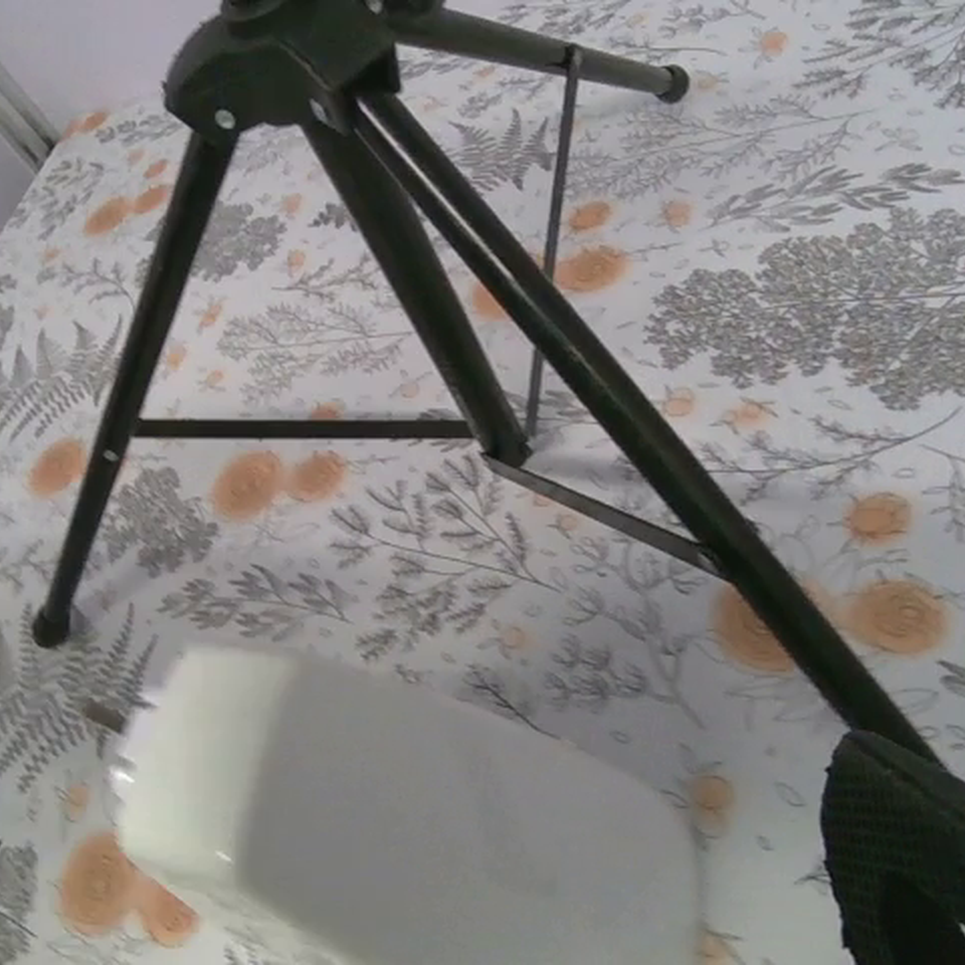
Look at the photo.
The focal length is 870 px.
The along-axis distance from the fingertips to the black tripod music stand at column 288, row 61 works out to six inches.
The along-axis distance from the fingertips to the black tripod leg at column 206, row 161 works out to seven inches.
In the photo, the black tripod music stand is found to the left of the gripper.
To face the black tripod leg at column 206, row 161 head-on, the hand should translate two inches left and two inches up.
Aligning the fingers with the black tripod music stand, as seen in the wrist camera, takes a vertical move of three inches up.
